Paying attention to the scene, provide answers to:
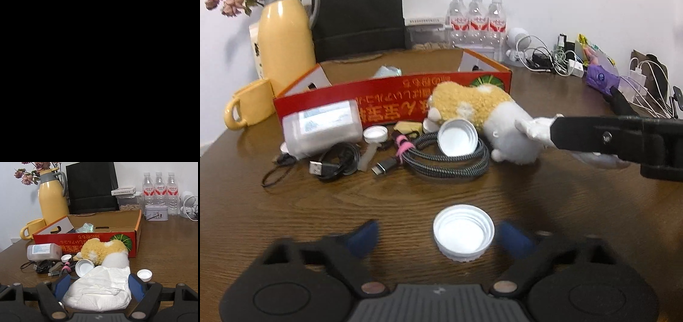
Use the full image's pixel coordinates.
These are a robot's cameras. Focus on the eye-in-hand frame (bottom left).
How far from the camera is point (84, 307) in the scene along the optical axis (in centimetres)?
10.7

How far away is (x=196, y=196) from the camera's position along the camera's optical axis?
540 millimetres

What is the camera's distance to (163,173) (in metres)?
0.576

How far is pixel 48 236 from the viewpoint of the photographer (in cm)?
38.5

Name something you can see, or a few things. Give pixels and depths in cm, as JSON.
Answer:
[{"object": "crumpled tissue", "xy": [101, 292], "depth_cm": 11.5}]

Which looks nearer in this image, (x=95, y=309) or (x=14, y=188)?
(x=95, y=309)

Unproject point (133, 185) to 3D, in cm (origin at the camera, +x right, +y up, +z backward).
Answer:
(18.4, 30.6, -66.5)

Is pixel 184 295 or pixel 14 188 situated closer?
pixel 184 295

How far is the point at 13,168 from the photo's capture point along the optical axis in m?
0.889

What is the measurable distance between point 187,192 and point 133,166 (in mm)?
307

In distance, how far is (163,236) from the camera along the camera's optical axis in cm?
41.1

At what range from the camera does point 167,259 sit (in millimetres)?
296

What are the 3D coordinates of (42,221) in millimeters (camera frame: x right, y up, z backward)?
(-270, 100, -600)

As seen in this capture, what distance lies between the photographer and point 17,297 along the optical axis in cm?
6.5

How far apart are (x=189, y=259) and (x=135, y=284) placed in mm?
251

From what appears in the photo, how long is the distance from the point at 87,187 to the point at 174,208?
46.4 centimetres

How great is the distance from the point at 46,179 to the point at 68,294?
0.616 m

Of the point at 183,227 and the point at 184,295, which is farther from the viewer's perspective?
the point at 183,227
